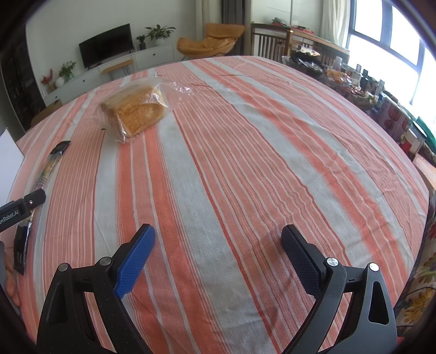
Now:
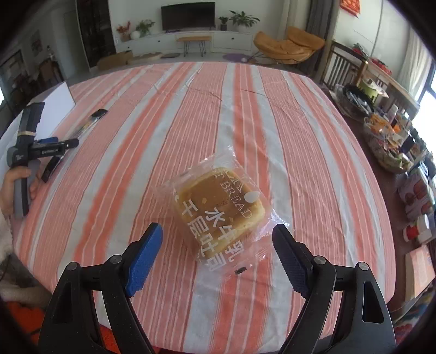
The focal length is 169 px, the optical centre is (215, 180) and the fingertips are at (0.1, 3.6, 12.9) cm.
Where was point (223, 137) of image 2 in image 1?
[250, 115]
